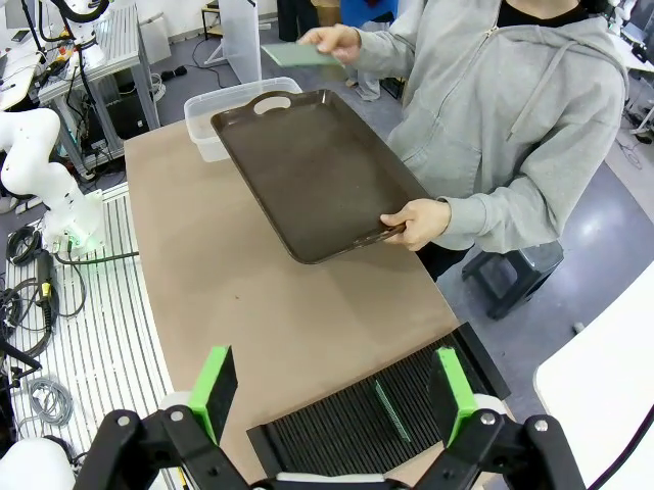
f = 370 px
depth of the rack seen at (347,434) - 0.606 m.
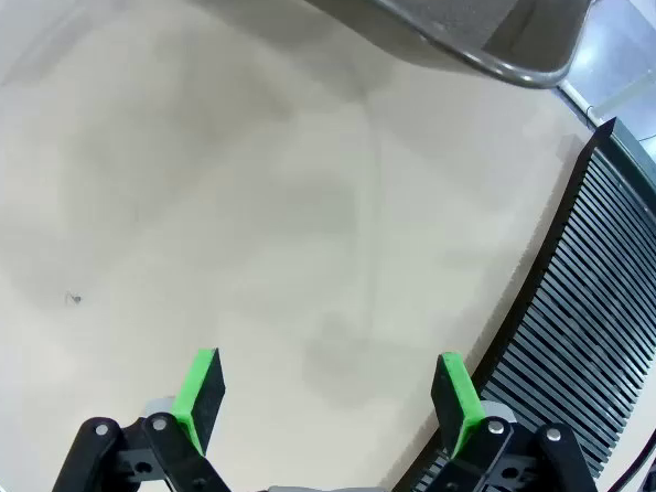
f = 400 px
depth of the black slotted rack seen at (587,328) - 0.272 m.
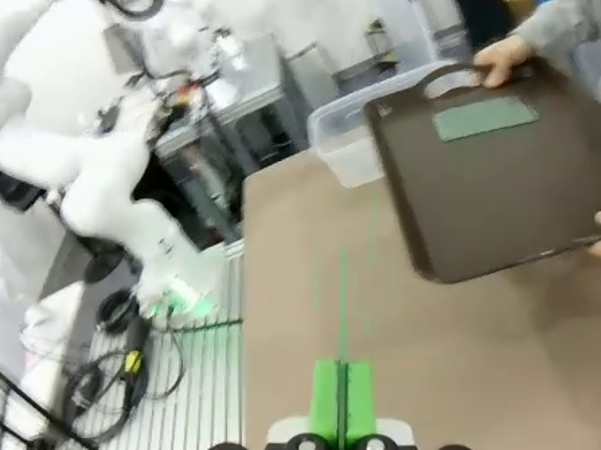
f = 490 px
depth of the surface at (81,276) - 3.095 m.
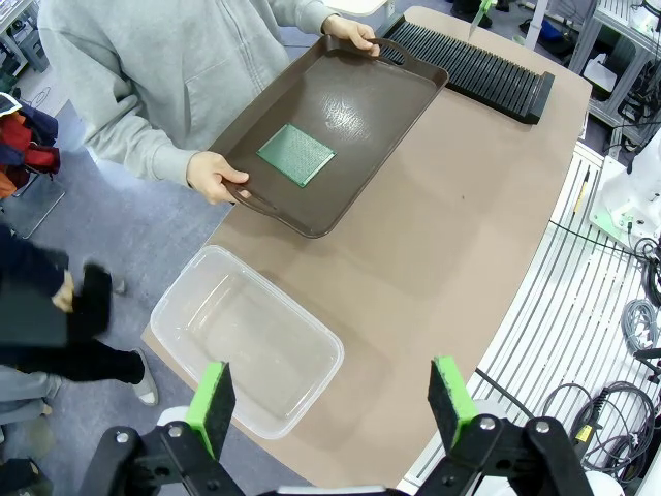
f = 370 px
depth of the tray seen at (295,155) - 0.603 m.
